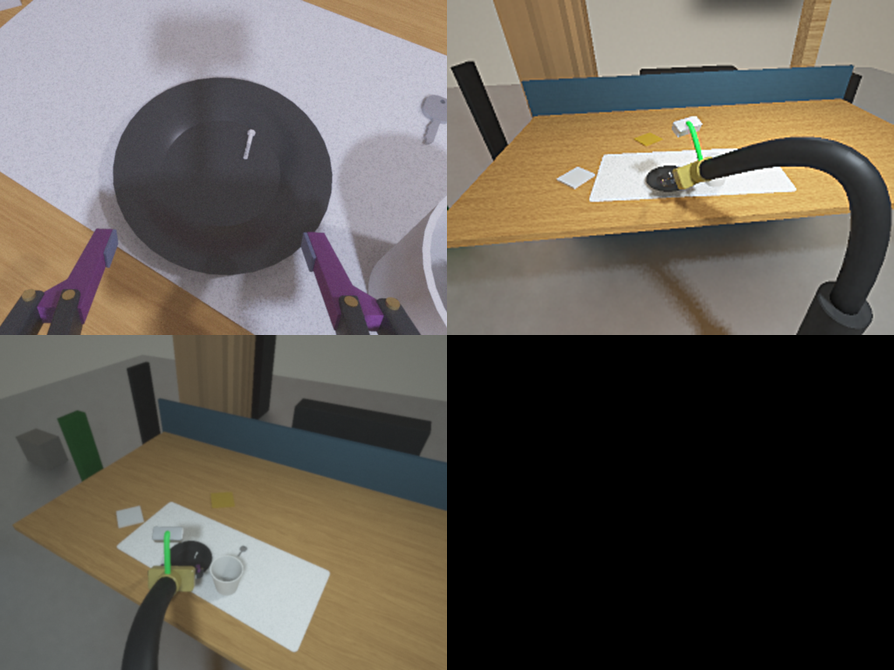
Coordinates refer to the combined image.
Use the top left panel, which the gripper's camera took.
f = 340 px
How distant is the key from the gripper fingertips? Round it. Around 22 centimetres, I'd say.
